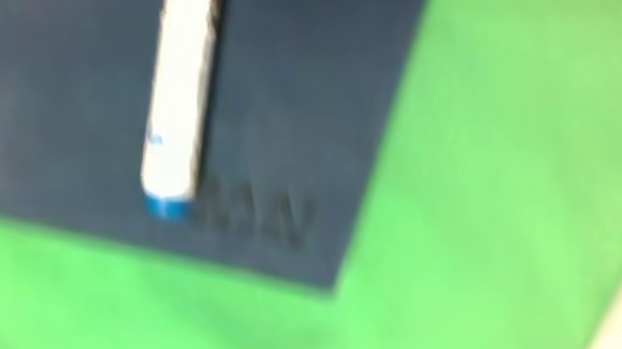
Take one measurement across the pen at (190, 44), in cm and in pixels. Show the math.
True span: about 1.8 cm
Edge pixels: (157, 40), (214, 48)
Span in the image = sqrt((214 - 157)^2 + (48 - 40)^2) = 58 px
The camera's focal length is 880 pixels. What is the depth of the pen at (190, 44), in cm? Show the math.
Distance from the camera = focal length * true span / span in the image = 880 * 1.8 / 58 = 27.3 cm
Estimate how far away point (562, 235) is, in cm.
31.0
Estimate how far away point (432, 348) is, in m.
0.32
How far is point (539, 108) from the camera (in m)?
0.30
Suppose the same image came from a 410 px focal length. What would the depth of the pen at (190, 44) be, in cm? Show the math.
Distance from the camera = focal length * true span / span in the image = 410 * 1.8 / 58 = 12.7 cm
